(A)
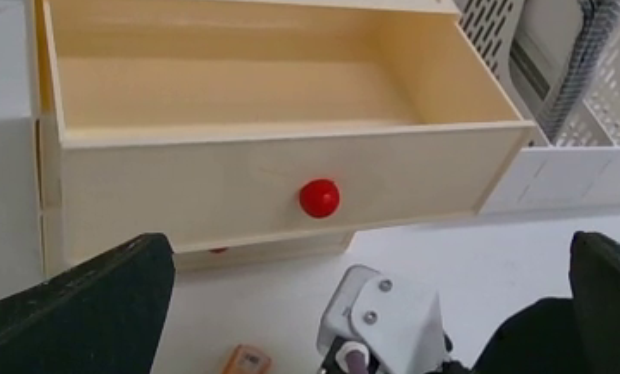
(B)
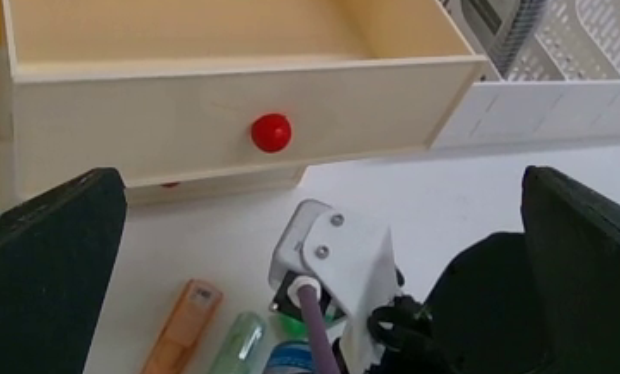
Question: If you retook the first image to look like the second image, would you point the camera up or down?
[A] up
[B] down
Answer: [B]

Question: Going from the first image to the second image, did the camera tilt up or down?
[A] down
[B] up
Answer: [A]

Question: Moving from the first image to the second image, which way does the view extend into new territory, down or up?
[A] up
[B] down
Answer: [B]

